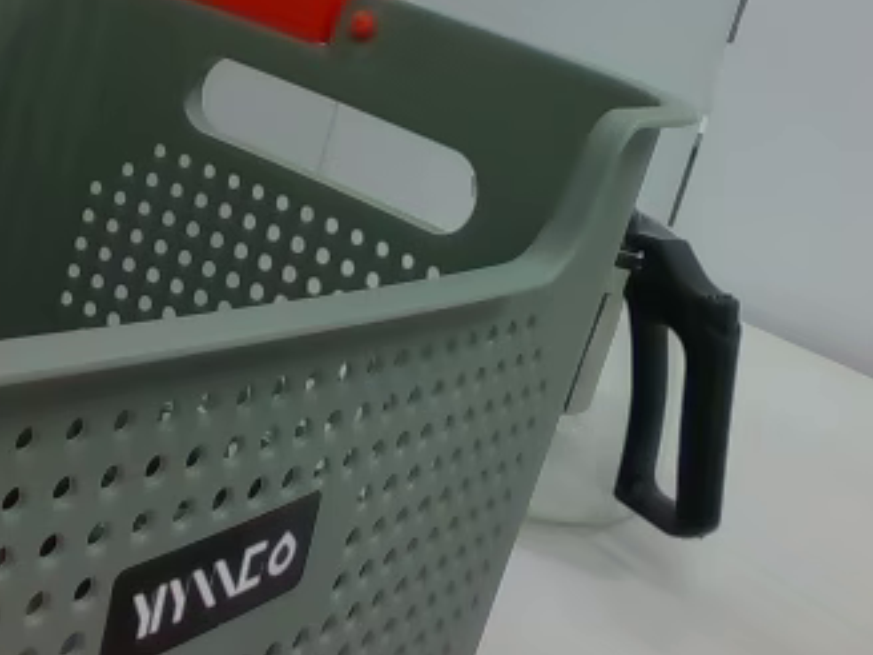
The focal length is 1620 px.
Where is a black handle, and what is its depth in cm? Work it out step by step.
Position in the image: (669, 294)
Edge pixels: (672, 533), (684, 241)
Size in pixels = √((684 − 672)² + (533 − 241)²) = 292 px
Real size ≈ 11.0 cm
Depth = focal length × real size ÷ size in pixels = 1620 × 11.0 ÷ 292 = 61.0 cm
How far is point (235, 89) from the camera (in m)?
0.678
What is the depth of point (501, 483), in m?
0.405
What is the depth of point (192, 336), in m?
0.261
